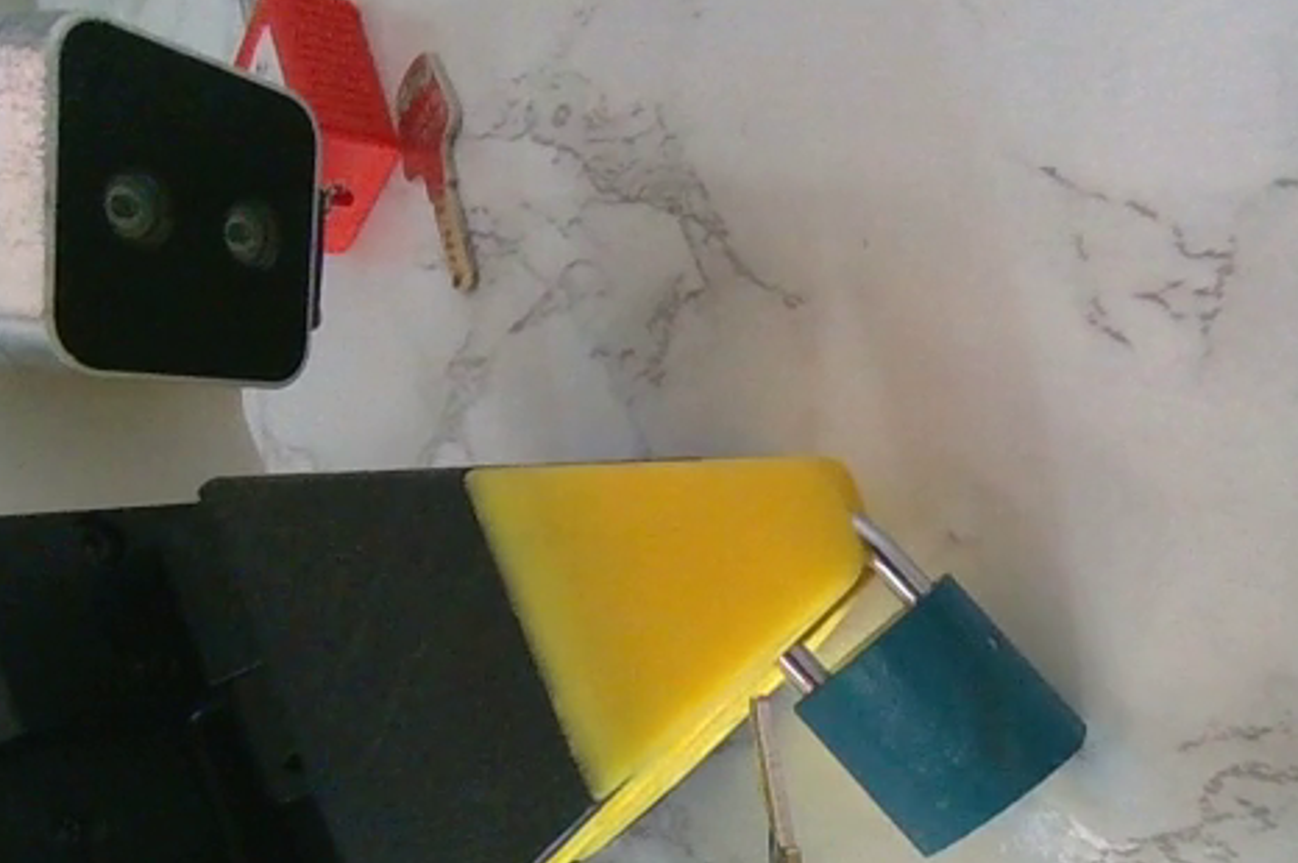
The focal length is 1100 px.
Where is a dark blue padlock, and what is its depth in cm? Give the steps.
Location: (942, 719)
Edge pixels: (836, 755), (988, 616)
Apparent size = √((988 − 836)² + (755 − 616)²) = 206 px
Physical size ≈ 2.4 cm
Distance = focal length × physical size / apparent size = 1100 × 2.4 / 206 = 12.8 cm
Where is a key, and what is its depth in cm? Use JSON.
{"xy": [427, 107], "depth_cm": 22.8}
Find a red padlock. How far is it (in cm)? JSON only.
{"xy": [305, 43], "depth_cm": 23.7}
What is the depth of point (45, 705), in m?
0.112
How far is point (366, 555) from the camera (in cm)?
11.5
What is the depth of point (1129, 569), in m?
0.122
